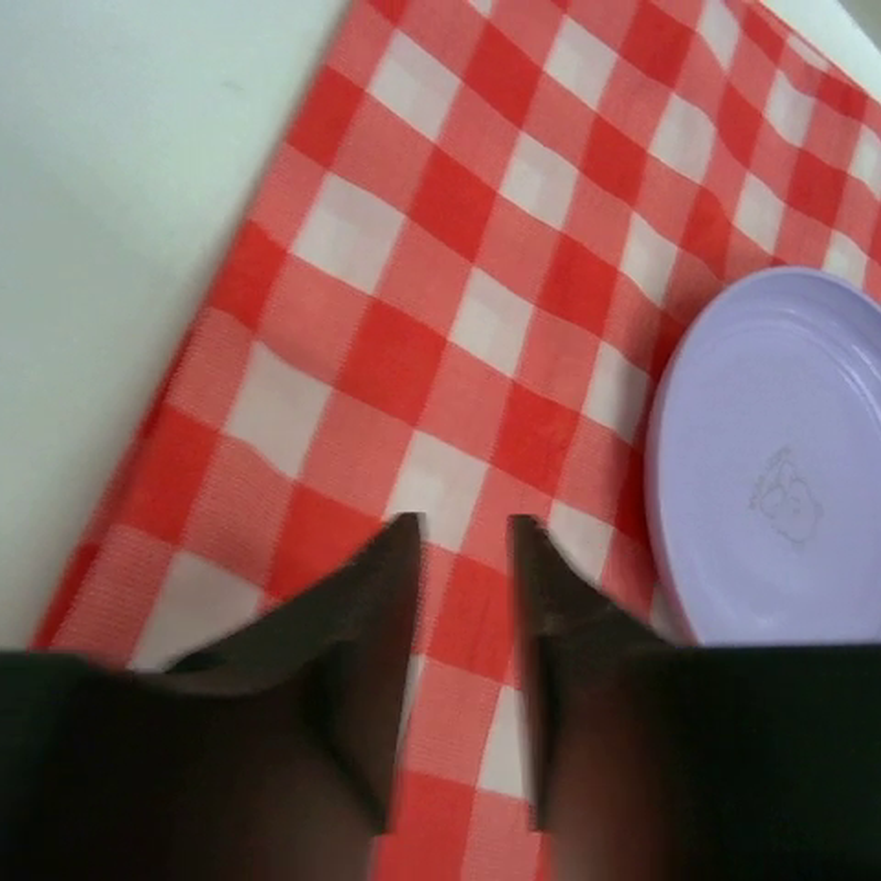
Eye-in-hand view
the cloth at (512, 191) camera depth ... 0.26 metres
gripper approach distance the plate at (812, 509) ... 0.10 metres
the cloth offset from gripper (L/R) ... right by 0.01 metres
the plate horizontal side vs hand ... right
